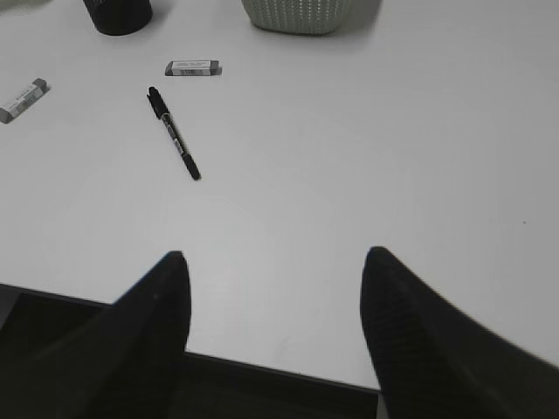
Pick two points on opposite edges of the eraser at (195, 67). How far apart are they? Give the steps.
True span ≈ 6.3 cm
Opposite edges: (166, 67), (220, 67)
Span in the image = 220 − 166 = 54 px
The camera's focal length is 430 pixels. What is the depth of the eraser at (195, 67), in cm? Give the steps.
Depth = focal length × true span / span in the image = 430 × 6.3 / 54 = 50.2 cm
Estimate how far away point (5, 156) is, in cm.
44.5
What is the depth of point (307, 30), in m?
0.52
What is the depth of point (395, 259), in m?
0.11
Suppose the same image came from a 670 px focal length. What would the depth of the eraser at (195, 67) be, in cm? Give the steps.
Depth = focal length × true span / span in the image = 670 × 6.3 / 54 = 78.2 cm
